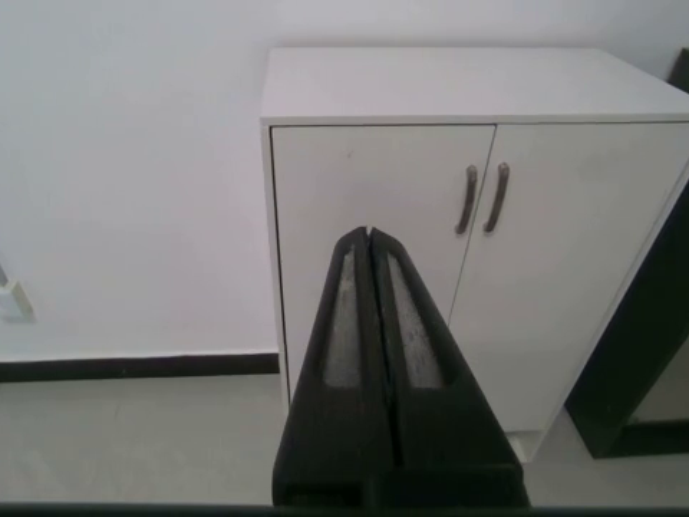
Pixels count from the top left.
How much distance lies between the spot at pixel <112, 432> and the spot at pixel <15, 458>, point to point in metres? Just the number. 0.187
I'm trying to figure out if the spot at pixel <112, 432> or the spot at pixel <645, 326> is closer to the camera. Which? spot at pixel <645, 326>
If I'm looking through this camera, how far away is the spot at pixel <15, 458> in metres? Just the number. 0.916
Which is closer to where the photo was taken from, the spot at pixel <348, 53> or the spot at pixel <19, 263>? spot at pixel <348, 53>
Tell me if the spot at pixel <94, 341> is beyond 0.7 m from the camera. yes
